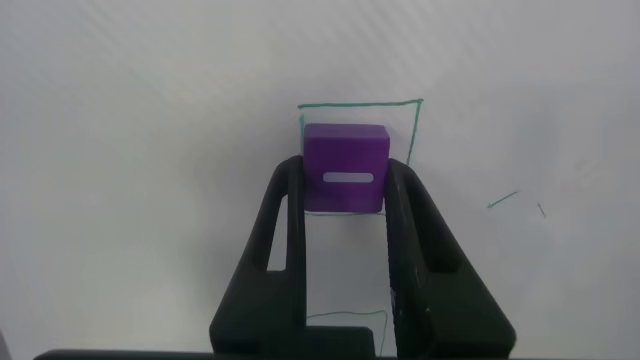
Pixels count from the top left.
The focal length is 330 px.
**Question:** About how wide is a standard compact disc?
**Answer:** About 12 centimetres

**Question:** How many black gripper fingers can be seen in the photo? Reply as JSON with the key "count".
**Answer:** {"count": 2}

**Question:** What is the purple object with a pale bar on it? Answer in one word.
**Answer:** Block

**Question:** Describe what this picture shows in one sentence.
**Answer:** A black two-fingered gripper is holding a purple block over a pale surface with green lines drawn on it.

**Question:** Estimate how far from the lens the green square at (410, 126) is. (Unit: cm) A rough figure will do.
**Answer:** 13 centimetres.

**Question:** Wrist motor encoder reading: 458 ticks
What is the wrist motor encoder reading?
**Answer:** 458 ticks

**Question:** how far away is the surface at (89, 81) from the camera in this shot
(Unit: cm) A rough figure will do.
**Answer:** 12 centimetres.

